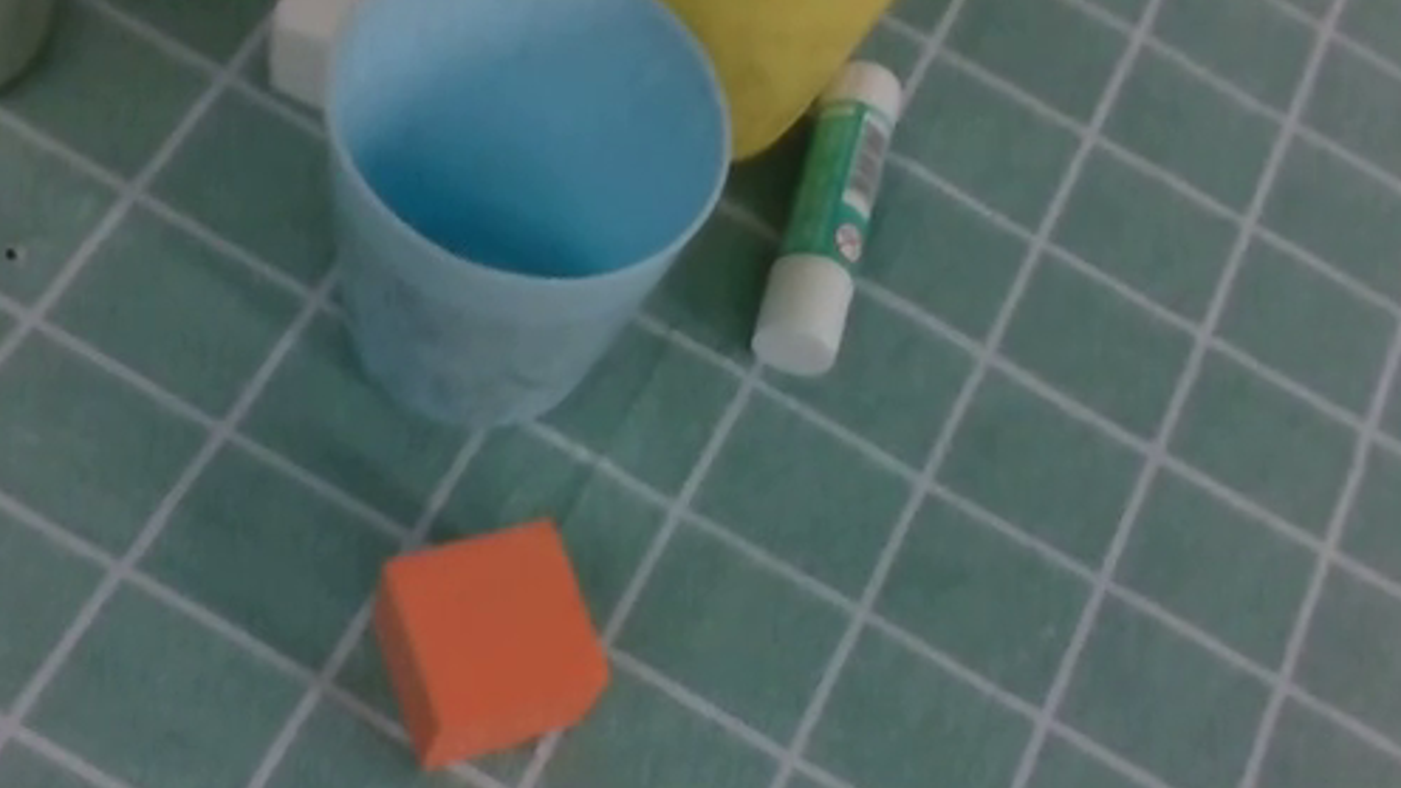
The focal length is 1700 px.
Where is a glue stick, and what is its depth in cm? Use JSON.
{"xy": [840, 187], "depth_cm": 42.2}
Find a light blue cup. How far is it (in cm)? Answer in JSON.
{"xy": [526, 108], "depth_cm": 37.3}
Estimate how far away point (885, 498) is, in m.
0.414
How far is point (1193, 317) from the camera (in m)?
0.456
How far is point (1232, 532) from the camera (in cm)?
43.2
